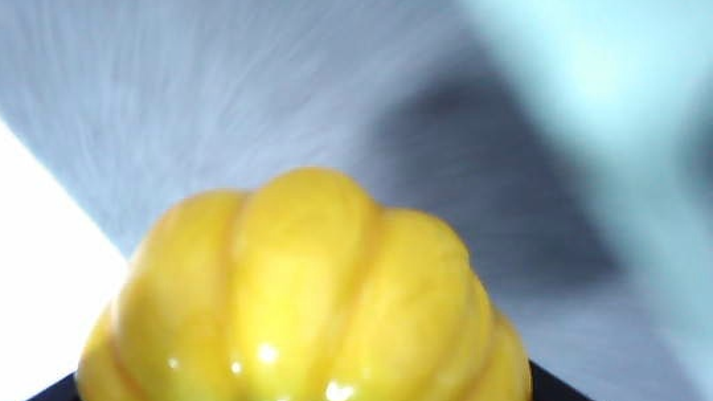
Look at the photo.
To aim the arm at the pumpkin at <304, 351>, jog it 0 cm left and 3 cm up.
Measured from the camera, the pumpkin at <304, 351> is 8 cm away.
